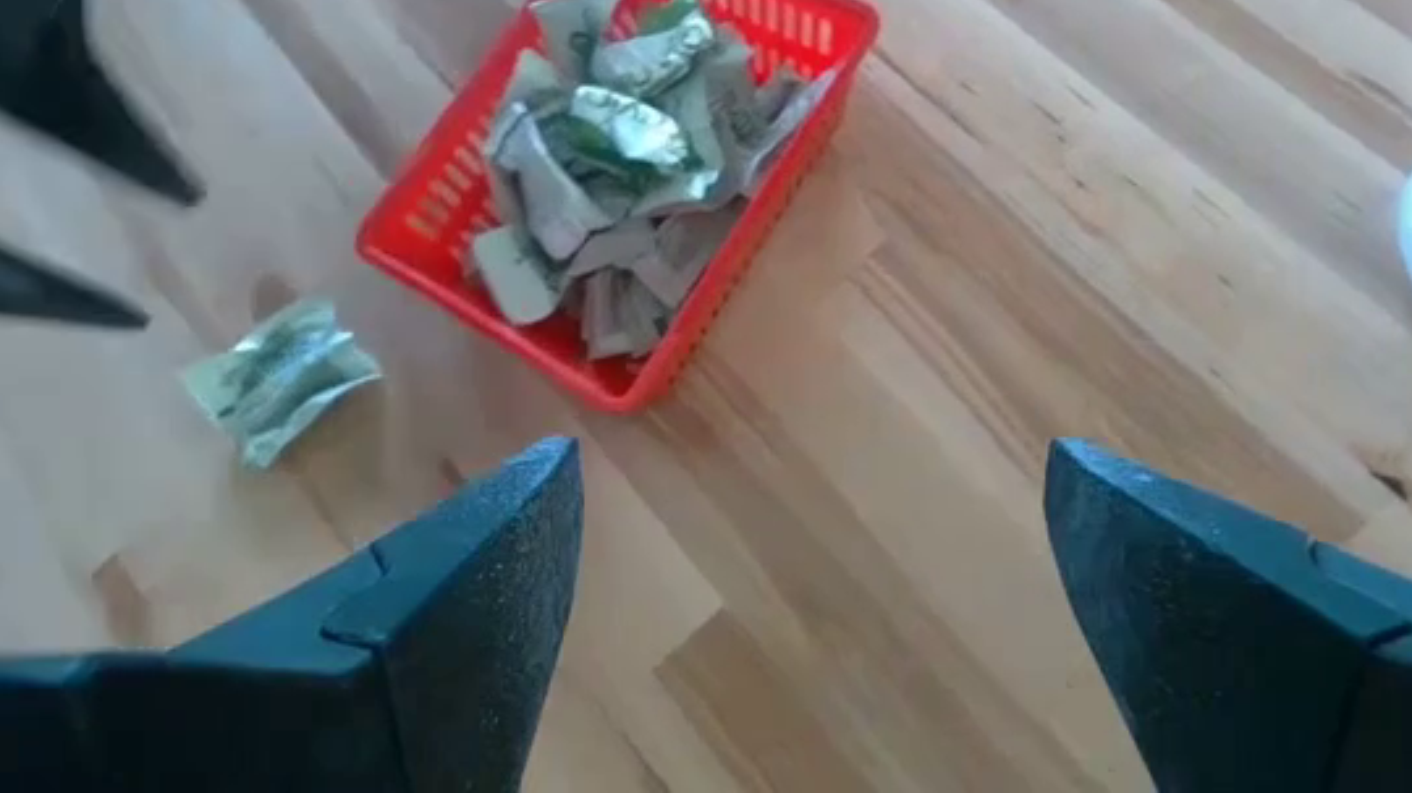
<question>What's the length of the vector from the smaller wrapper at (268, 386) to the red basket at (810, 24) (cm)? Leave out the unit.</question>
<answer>24.1</answer>
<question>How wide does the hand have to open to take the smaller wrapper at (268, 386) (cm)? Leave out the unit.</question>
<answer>5.9</answer>
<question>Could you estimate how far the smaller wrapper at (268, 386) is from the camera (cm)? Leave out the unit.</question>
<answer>32.1</answer>
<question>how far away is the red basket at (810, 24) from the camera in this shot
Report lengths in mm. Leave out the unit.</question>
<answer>290</answer>
